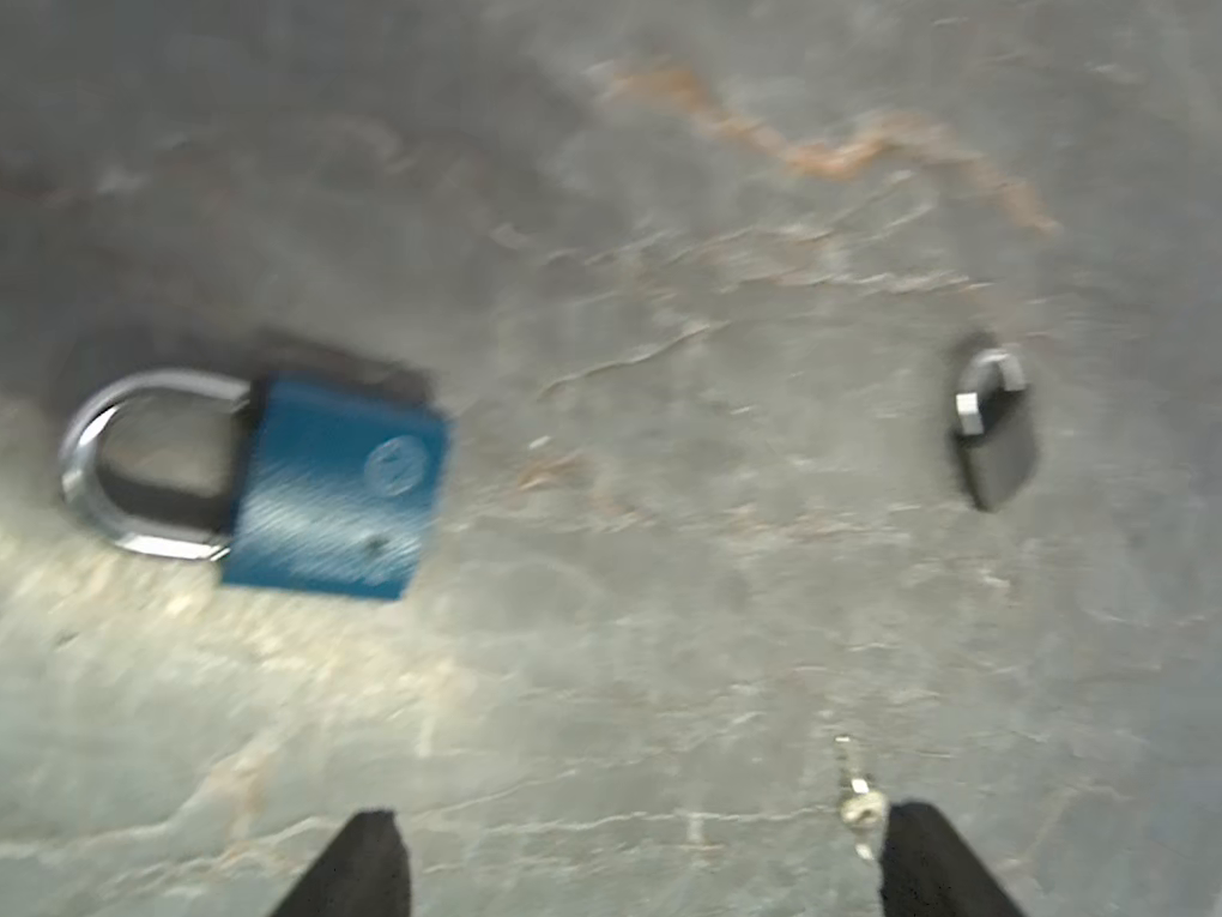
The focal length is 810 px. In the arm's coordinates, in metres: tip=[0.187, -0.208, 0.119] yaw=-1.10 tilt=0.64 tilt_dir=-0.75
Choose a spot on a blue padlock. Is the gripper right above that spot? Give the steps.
Blue padlock: at (336, 488)
Going straight down, the gripper lands at: (380, 581)
Offset right in the picture ~ -0.007 m
Offset up in the picture ~ 0.021 m
Picture right, in the arm's axes = (cos(yaw), sin(yaw)) = (cos(-1.10), sin(-1.10)) = (0.454, -0.891)
Picture up, in the arm's axes = (-sin(yaw), cos(yaw)) = (0.891, 0.454)
Move = offset right * picture right + offset up * picture up = -0.007 * (0.454, -0.891) + 0.021 * (0.891, 0.454) = (0.016, 0.016) m
New position = tip + move = (0.187, -0.208) + (0.016, 0.016) = (0.203, -0.192) m
Length of the move = sqrt(0.016**2 + 0.016**2) = 0.023 m
Lined up (within 0.02 m)? 0.023 >= 0.02, so no
